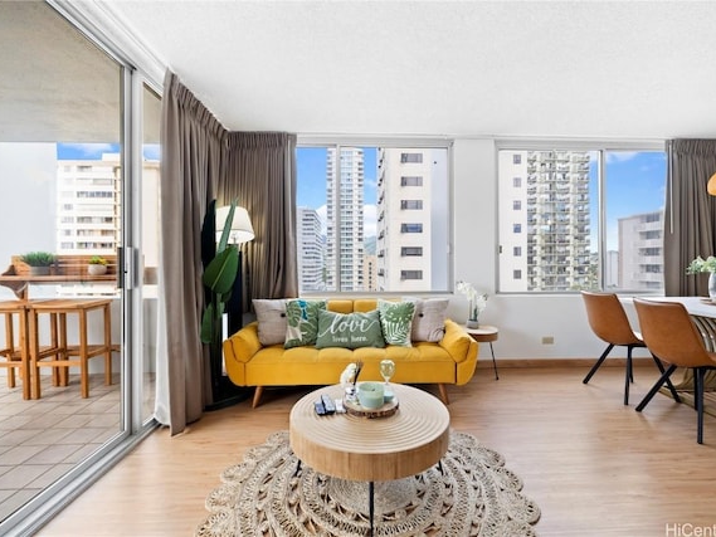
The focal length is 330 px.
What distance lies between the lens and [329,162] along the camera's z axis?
3767 millimetres

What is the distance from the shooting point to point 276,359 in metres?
2.69

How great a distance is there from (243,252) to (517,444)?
9.72 ft

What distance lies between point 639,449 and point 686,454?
9.6 inches

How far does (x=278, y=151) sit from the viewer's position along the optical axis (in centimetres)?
354

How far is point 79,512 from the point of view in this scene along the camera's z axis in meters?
1.64

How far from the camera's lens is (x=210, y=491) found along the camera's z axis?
5.76 ft

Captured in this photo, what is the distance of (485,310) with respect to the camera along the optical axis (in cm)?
367

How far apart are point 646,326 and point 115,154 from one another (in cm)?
392

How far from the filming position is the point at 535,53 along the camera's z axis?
217 centimetres

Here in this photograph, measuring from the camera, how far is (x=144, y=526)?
1.54m

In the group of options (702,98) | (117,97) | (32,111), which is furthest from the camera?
(702,98)

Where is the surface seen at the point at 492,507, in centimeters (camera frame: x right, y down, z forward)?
(66, 116, 159)

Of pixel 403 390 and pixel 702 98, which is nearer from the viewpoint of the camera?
pixel 403 390

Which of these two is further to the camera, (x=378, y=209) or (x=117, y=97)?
(x=378, y=209)

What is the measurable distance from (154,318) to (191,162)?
48.8 inches

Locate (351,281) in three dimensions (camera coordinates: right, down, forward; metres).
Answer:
(-0.07, 0.14, 3.77)

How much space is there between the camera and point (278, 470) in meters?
1.89

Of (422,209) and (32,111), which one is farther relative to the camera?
(422,209)

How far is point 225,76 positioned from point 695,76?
350 centimetres

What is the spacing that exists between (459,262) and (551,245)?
45.8 inches

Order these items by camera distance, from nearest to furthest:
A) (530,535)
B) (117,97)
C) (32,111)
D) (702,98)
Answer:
1. (530,535)
2. (32,111)
3. (117,97)
4. (702,98)

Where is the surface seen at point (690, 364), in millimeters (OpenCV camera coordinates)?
(2286, 657, 2221)
